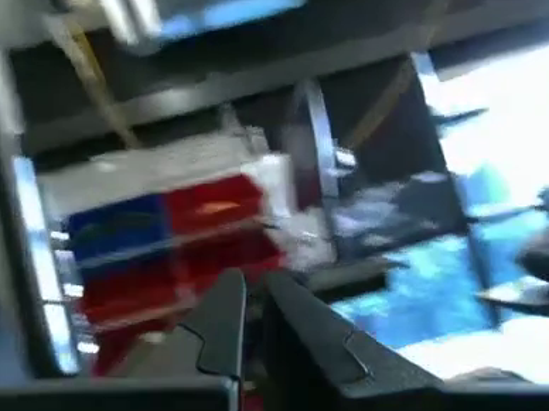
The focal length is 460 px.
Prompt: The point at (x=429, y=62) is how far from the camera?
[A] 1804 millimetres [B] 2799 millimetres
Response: B

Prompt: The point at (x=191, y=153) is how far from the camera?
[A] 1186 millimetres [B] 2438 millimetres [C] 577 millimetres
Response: B

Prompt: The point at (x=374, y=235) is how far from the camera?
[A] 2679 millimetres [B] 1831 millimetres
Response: A

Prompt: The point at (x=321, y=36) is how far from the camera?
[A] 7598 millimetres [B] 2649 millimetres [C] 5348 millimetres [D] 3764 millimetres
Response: B

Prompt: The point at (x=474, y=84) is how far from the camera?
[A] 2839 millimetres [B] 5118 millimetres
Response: A

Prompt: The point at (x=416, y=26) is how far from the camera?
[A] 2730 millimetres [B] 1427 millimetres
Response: A

